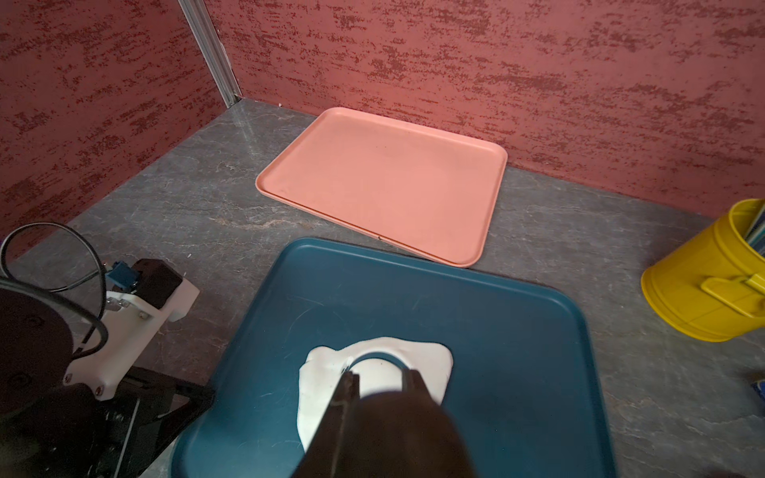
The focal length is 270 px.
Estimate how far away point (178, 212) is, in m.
0.438
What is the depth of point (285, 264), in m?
0.368
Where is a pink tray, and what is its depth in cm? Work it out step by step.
Pixel: (405, 181)
Edges: (281, 152), (492, 209)
Span in pixels = √((492 − 281)² + (209 − 152)²) = 219 px
Actual span ≈ 38.4 cm
Depth = focal length × actual span ÷ span in pixels = 270 × 38.4 ÷ 219 = 47.3 cm
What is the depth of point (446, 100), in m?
0.473
